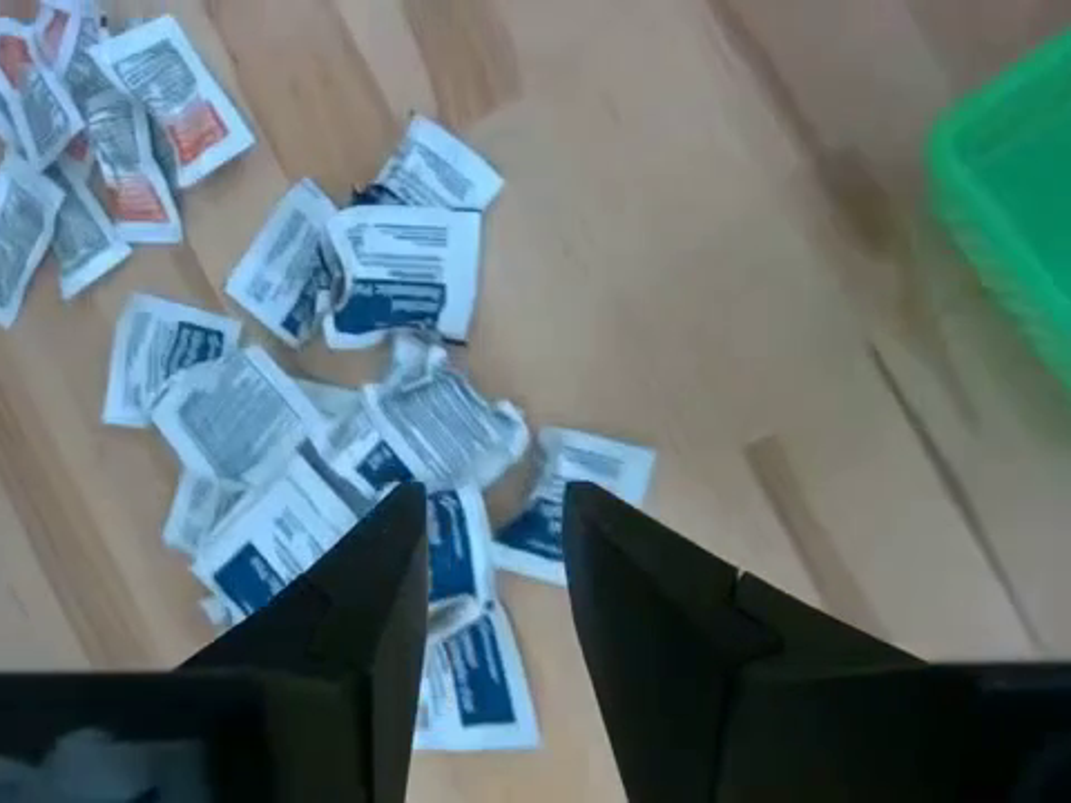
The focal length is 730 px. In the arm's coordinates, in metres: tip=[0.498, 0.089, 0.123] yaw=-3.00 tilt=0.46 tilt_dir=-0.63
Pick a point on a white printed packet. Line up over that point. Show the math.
White printed packet: pixel (592, 458)
Going straight down, the gripper lands at: (608, 444)
Offset right in the image: about -0.005 m
Offset up in the image: about -0.004 m
Image right, in the arm's axes = (cos(yaw), sin(yaw)) = (cos(-3.00), sin(-3.00)) = (-0.990, -0.141)
Image up, in the arm's axes = (-sin(yaw), cos(yaw)) = (0.141, -0.990)
Move = offset right * image right + offset up * image up = -0.005 * (-0.990, -0.141) + (-0.004) * (0.141, -0.990) = (0.004, 0.005) m
Goal = tip + move = (0.498, 0.089) + (0.004, 0.005) = (0.502, 0.094) m
Distance to move = sqrt(0.004^2 + 0.005^2) = 0.006 m
Lined up to begin with (within 0.02 m)? 0.006 < 0.02, so yes
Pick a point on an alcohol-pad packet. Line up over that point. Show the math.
Alcohol-pad packet: pixel (474, 705)
Going straight down, the gripper lands at: (608, 444)
Offset right in the image: about -0.042 m
Offset up in the image: about -0.091 m
Image right, in the arm's axes = (cos(yaw), sin(yaw)) = (cos(-3.00), sin(-3.00)) = (-0.990, -0.141)
Image up, in the arm's axes = (-sin(yaw), cos(yaw)) = (0.141, -0.990)
Move = offset right * image right + offset up * image up = -0.042 * (-0.990, -0.141) + (-0.091) * (0.141, -0.990) = (0.029, 0.096) m
Goal = tip + move = (0.498, 0.089) + (0.029, 0.096) = (0.527, 0.185) m
Distance to move = sqrt(0.029^2 + 0.096^2) = 0.100 m
Lined up to begin with (within 0.02 m)? 0.100 >= 0.02, so no
